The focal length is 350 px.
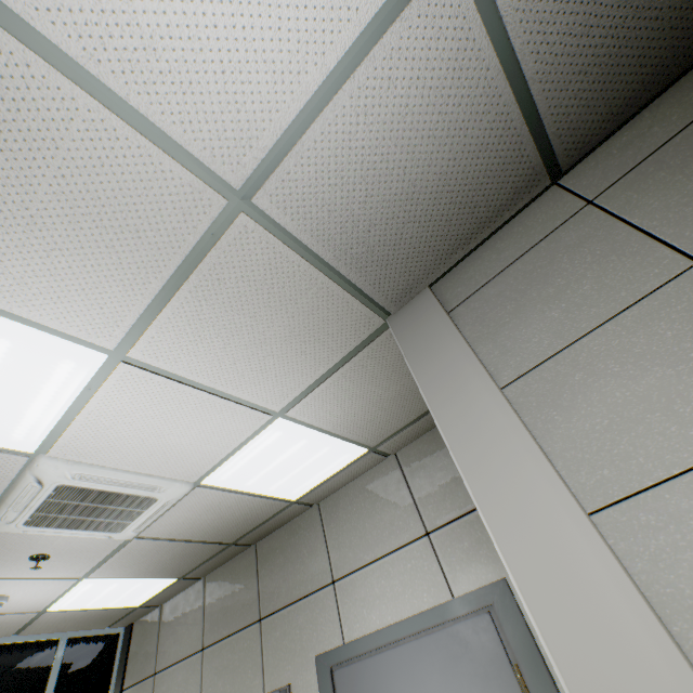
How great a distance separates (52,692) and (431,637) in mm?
4844

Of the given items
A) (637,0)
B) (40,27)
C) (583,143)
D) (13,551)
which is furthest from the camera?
(13,551)

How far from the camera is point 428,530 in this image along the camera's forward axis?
8.52 feet

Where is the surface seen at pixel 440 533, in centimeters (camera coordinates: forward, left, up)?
(253, -68, -136)

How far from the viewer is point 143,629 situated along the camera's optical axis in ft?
15.0

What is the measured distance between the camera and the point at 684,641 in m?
0.82

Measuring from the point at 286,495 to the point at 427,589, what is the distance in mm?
1376

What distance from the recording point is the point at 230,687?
3227 mm

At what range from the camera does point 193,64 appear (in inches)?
40.7

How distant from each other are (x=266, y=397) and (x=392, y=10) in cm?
185

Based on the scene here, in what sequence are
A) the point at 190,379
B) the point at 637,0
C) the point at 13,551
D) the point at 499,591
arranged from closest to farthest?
the point at 637,0, the point at 190,379, the point at 499,591, the point at 13,551

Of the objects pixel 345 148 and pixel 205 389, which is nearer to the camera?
pixel 345 148

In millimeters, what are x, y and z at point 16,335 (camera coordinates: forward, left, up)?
(1498, 1425, 49)

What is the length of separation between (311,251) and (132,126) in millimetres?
746

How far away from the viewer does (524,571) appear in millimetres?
1052

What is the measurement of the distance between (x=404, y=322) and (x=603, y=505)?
111cm

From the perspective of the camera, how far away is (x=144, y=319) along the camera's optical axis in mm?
1604

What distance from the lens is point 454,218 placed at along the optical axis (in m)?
1.59

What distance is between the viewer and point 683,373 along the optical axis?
1.02m

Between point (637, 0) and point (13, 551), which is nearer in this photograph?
point (637, 0)

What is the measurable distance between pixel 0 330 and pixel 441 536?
2794 millimetres

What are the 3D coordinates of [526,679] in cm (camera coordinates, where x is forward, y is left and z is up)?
(188, -98, -180)

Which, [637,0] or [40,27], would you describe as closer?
[40,27]
